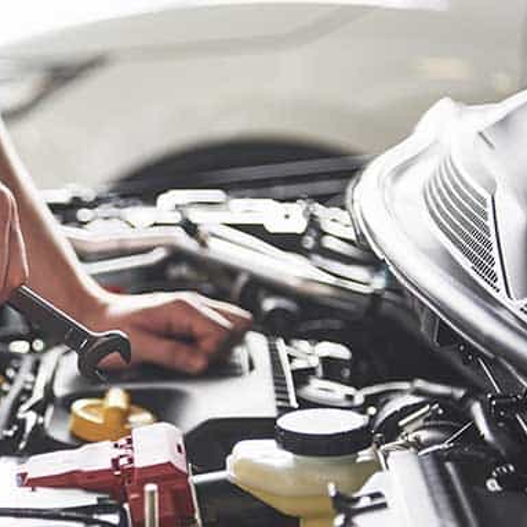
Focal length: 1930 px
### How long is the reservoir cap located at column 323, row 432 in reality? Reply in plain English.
Looks like 0.06 m.

